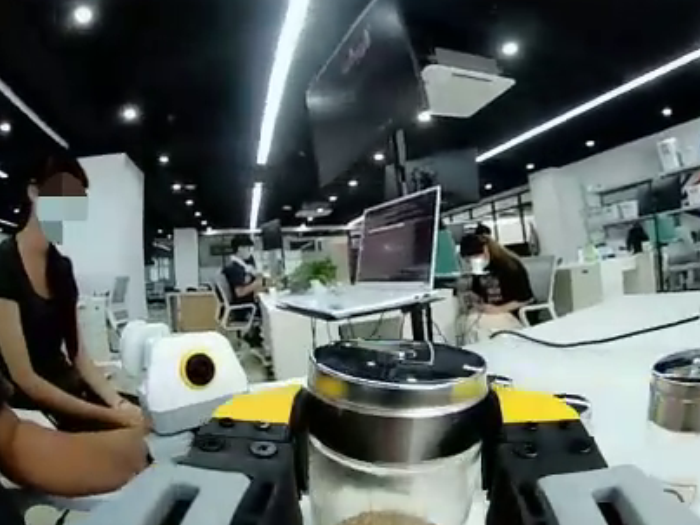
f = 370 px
Point (476, 190) from point (219, 6), distance, in cm? Roughly is fine. Spell it out. Two hundred thirty-eight centimetres
Range to point (570, 239), in cm? Roughly is fine. Spell it out. Four hundred eighty centimetres
Depth-wise, which is further back, point (245, 265) or point (497, 218)? Point (497, 218)
For this image, determine the depth of point (219, 6). (in cm) Roughly is fine. Spell it out. Two hundred twenty-two centimetres
Find the distance between point (237, 211) and the camera. (in cm) Roughly is fine. Spell it out. Six hundred eight centimetres
Guess how far point (593, 322) is from the lens. (in cm) Roughly is fine. Spell it out. Seventy-one centimetres
Where along the depth axis is point (476, 190), counting from the camera, in cm? Roughly is fine. Spell it out. One hundred ninety-one centimetres
What's the spatial distance between point (237, 211) and point (245, 265), in cm? Roughly is fine. Spell it out. Two hundred sixty-seven centimetres
